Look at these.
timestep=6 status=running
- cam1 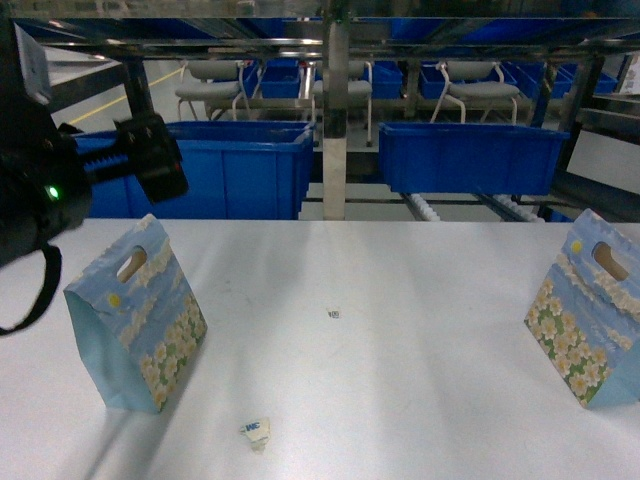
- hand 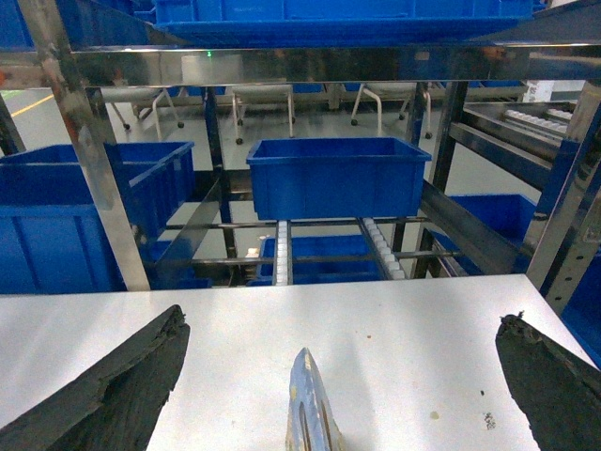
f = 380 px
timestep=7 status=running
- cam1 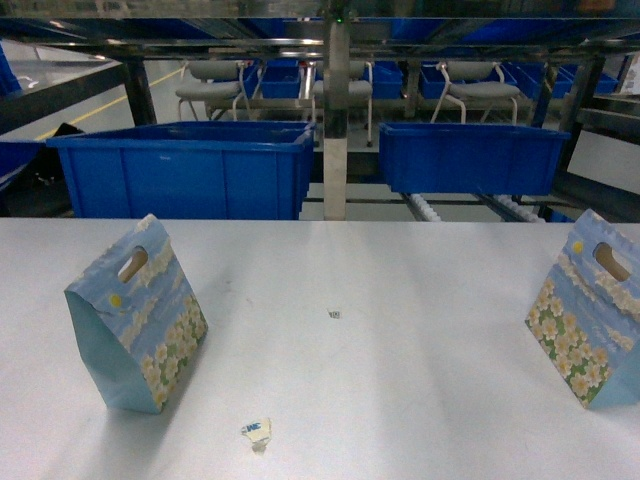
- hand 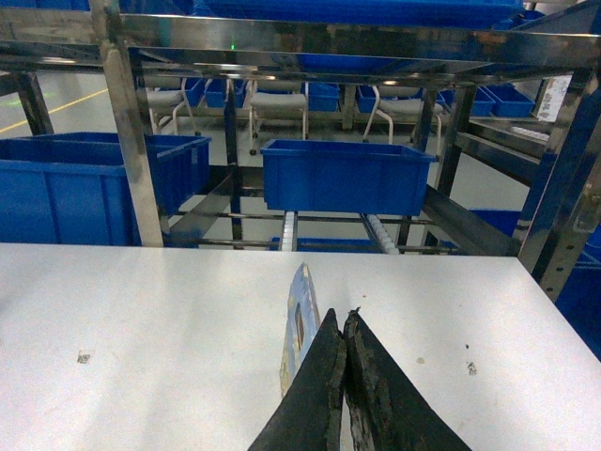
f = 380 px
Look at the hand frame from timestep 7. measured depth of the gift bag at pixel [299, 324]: 32.2 cm
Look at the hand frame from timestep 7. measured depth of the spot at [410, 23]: 50.6 cm
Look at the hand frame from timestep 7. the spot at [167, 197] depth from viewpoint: 92.0 cm
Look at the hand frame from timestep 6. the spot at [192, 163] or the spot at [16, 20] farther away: The spot at [192, 163]
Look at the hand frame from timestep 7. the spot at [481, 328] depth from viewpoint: 50.7 cm
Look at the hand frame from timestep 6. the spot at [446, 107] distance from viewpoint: 112.9 cm
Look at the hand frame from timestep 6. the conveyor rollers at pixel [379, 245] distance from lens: 86.9 cm
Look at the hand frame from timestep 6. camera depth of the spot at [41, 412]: 6.4 cm
